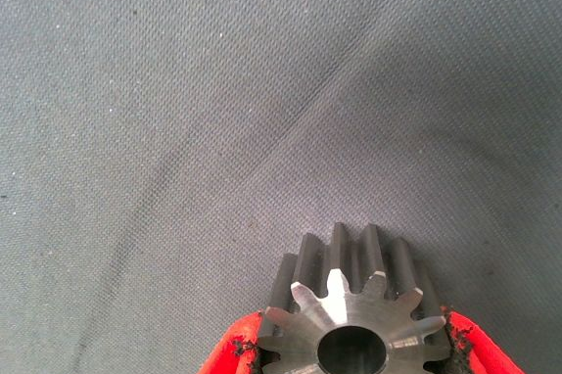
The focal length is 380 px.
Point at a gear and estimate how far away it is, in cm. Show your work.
Location: (353, 350)
Edge pixels: (258, 339), (449, 353)
Size in the image = √((449 - 258)² + (353 - 339)²) = 192 px
Physical size ≈ 4.1 cm
Depth = focal length · physical size / size in the image = 380 · 4.1 / 192 = 8.1 cm
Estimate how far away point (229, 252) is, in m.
0.103
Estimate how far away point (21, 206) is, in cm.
10.2
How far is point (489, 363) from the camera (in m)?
0.073
